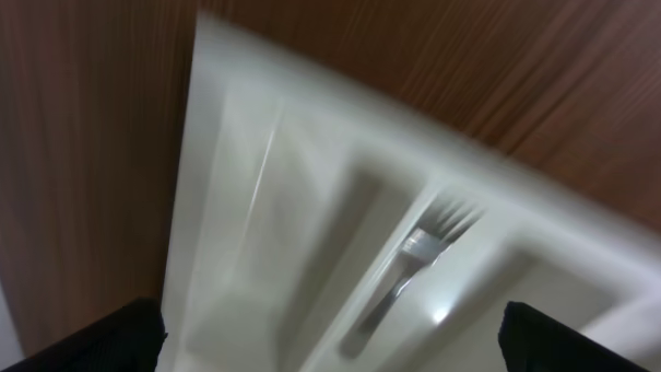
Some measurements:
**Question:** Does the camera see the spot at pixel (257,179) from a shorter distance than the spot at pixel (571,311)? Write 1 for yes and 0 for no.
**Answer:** 0

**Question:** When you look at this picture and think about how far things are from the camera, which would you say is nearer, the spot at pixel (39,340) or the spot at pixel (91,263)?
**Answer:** The spot at pixel (91,263)

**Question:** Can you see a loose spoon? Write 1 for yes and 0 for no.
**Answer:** 0

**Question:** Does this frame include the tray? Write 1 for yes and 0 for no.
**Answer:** 1

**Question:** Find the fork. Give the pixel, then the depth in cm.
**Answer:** (413,264), 23.6 centimetres

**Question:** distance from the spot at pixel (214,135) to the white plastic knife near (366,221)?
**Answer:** Not found

